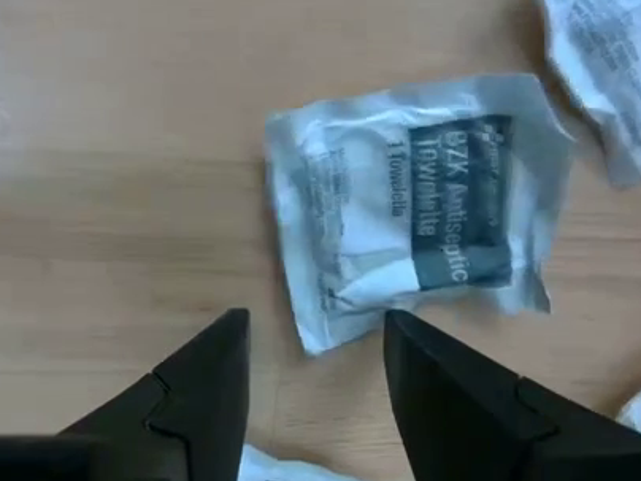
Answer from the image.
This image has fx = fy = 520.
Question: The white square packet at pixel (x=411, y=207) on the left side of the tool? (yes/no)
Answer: No

